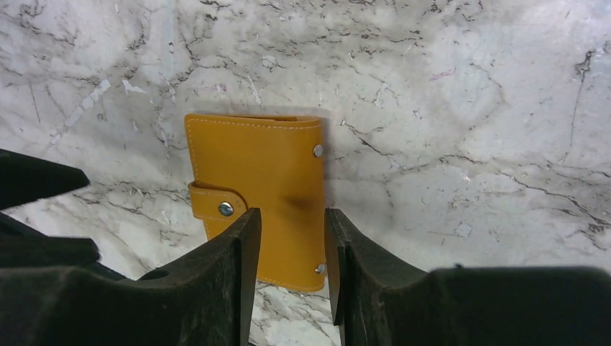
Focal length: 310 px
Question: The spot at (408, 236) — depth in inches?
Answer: 6.6 inches

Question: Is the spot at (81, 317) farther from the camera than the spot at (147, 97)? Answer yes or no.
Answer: no

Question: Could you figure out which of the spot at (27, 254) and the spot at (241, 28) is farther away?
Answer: the spot at (241, 28)

